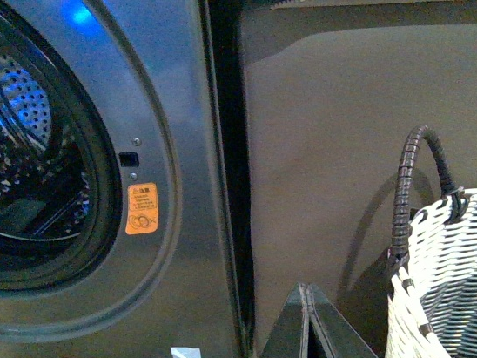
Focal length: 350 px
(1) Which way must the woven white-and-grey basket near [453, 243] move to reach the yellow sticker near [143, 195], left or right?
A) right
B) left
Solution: B
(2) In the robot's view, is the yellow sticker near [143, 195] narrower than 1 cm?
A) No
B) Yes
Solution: A
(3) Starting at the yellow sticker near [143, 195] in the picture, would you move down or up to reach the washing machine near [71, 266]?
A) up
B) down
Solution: B
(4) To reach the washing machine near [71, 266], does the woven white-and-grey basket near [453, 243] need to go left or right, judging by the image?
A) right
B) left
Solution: B
